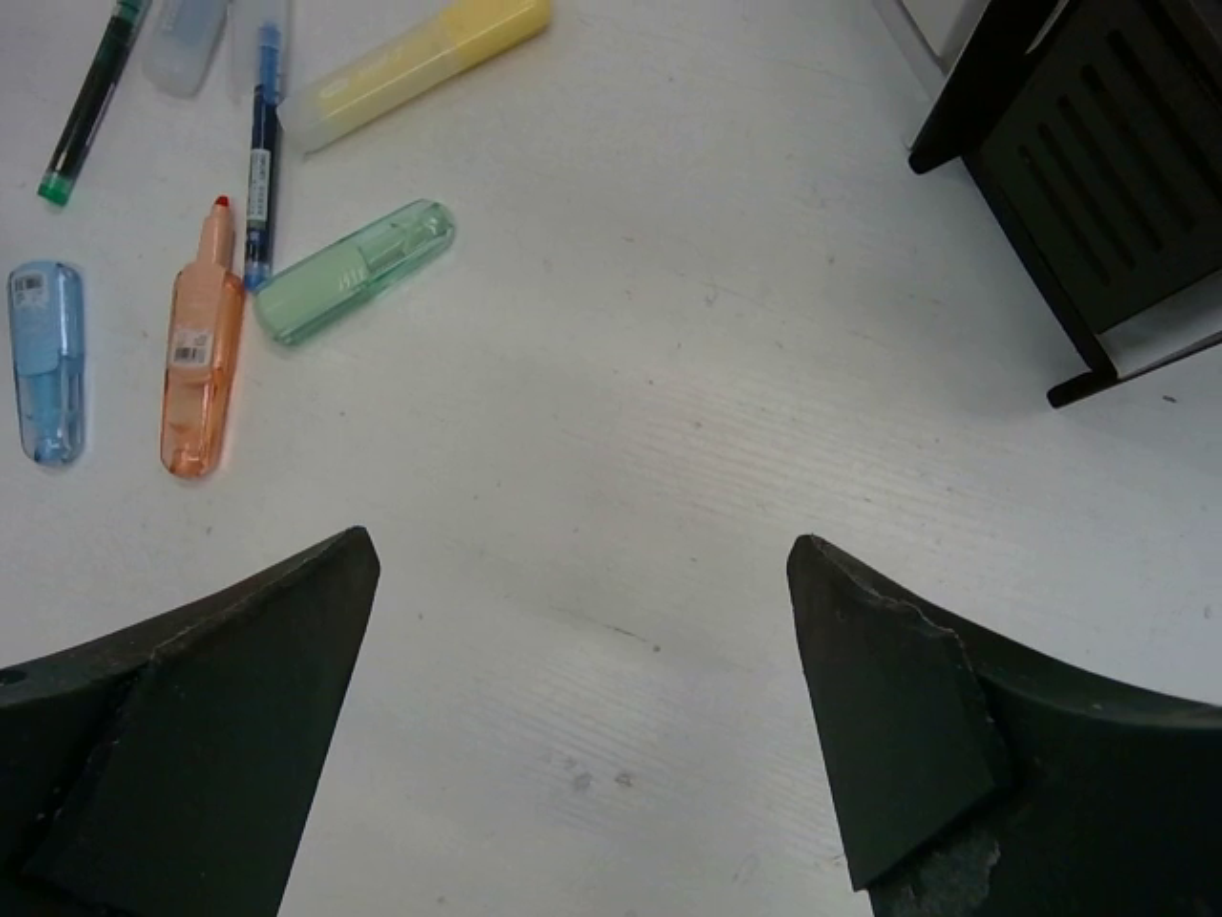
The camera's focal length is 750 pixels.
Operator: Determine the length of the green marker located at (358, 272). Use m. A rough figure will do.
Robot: approx. 0.09 m
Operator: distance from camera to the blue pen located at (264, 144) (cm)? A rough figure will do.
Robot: approx. 31 cm
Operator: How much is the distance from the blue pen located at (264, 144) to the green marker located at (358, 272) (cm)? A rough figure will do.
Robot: approx. 7 cm
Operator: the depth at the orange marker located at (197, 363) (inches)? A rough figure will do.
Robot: approx. 12 in
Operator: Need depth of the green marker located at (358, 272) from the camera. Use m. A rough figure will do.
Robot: approx. 0.29 m
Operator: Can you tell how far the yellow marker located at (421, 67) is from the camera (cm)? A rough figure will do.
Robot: approx. 30 cm
